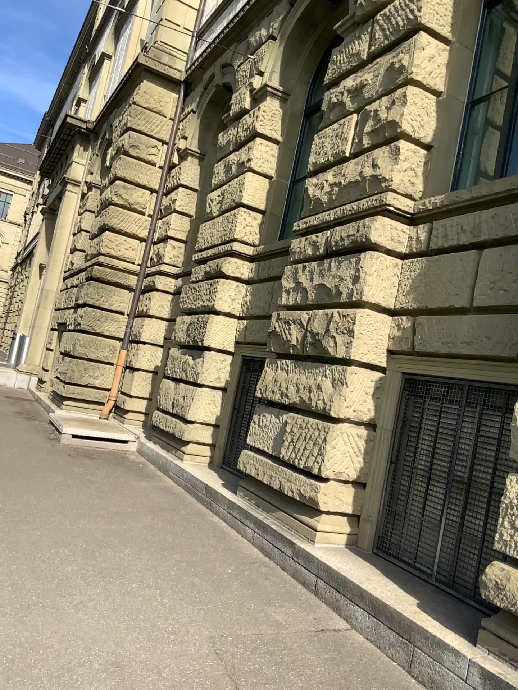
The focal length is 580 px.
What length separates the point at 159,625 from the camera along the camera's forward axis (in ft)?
11.0

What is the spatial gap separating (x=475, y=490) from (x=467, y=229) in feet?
6.52

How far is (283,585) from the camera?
4.21 meters

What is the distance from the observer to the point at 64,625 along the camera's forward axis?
3152mm

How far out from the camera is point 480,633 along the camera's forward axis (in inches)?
127

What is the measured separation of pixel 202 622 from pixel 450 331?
2.72 metres

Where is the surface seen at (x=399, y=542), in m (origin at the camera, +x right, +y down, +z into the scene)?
(1.17, 1.70, 4.77)

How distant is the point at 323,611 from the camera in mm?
3918

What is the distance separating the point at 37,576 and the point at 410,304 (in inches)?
137

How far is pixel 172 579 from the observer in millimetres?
3943

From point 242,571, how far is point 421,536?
4.72ft

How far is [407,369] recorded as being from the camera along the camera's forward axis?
4.89 meters

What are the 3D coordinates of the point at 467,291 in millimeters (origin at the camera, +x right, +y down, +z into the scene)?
(1588, -354, 4379)

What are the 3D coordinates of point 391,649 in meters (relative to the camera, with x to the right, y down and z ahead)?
(0.81, 1.91, 3.51)

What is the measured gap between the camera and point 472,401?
434 cm

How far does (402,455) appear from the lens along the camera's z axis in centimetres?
498
